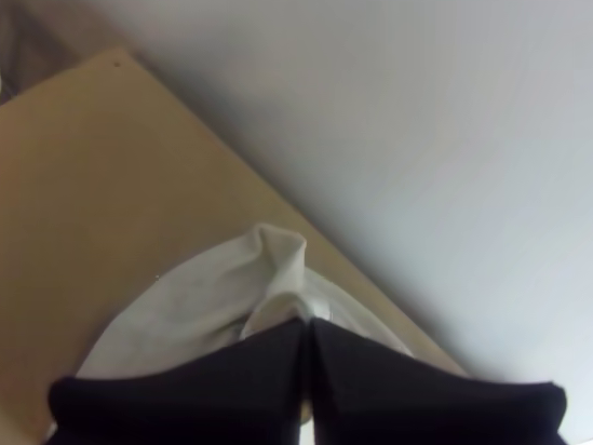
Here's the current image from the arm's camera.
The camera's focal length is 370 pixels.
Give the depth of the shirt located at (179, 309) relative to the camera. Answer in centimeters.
Around 27.4 centimeters
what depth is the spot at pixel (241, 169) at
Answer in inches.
Around 15.6 inches
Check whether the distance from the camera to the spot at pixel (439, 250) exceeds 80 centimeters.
No
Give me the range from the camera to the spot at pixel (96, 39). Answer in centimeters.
Around 49.7 centimeters
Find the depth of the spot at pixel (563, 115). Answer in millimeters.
Around 360 millimeters
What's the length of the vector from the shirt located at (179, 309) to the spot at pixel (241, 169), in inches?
Around 6.9 inches
